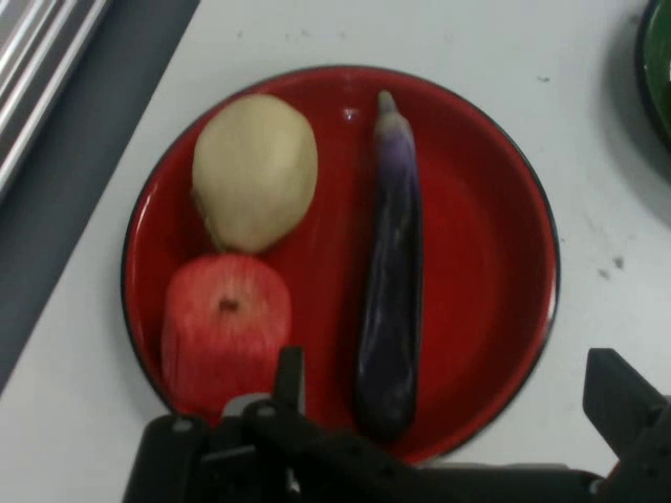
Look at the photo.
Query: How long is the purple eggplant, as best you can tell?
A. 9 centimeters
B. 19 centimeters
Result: B
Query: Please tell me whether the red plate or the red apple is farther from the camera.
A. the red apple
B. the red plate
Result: B
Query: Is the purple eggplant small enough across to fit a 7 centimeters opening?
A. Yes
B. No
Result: A
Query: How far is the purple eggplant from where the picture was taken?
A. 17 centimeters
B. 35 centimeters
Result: B
